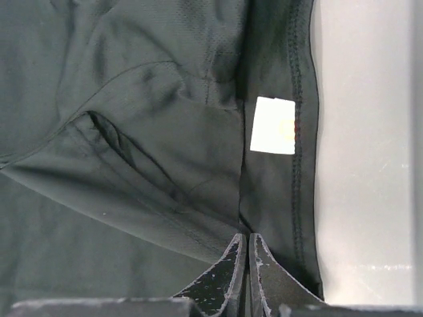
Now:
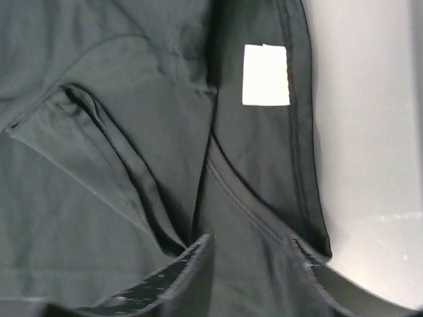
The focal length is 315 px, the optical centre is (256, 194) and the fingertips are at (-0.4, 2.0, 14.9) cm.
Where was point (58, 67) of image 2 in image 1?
[78, 99]
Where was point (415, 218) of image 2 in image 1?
[404, 271]
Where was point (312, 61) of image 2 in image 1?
[319, 117]
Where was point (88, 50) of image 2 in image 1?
[111, 80]
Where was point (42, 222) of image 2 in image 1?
[34, 241]
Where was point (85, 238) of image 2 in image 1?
[78, 261]
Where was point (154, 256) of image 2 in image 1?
[147, 284]
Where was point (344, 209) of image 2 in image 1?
[337, 256]
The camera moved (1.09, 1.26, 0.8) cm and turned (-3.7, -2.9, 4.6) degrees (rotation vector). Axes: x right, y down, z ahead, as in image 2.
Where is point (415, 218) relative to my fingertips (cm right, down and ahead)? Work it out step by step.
Match in image 1: (404, 271)
Lens distortion: small
Corrected for the turn = (404, 271) rotated by (3.7, 2.9, -4.6) degrees = (427, 239)
Parallax in y = 239 - 218 = 21 px
Pixels from centre = 239 - 194 = 45 px
Depth = (focal length · move down - pixels from centre · move ahead) / parallax = (315 · 1.26 - 45 · 0.8) / 21 = (396.9 - 36) / 21 = 360.9 / 21 = 17.2 cm
Right of the camera = (x - centre x) · depth / focal length = (415 - 256) · 17.2 / 315 = 8.7 cm
Down from the camera = (y - centre y) · depth / focal length = (218 - 194) · 17.2 / 315 = 1.3 cm
Offset = (right, down, depth) - fingertips = (8.7, 1.3, 17.2) - (-0.4, 2.0, 14.9) = (9.1, -0.7, 2.3) cm
Is that point where the fingertips would close? no
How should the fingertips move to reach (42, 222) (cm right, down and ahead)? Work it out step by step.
Match in image 1: (34, 241)
Lens distortion: small
Corrected for the turn = (34, 241) rotated by (3.7, 2.9, -4.6) degrees = (62, 235)
Parallax in x = 62 - 42 = 20 px
Pixels from centre = 62 - 256 = -194 px
Depth = (focal length · move right - pixels from centre · move ahead) / parallax = (315 · 1.09 - (-194) · 0.8) / 20 = (343.35 - (-155.2)) / 20 = 498.55 / 20 = 24.9 cm
Right of the camera ≈ -17.1 cm
Down from the camera ≈ 2.2 cm
Offset = (right, down, depth) - fingertips = (-17.1, 2.2, 24.9) - (-0.4, 2.0, 14.9) = (-16.7, 0.2, 10.0) cm
Is that point where the fingertips would close? no
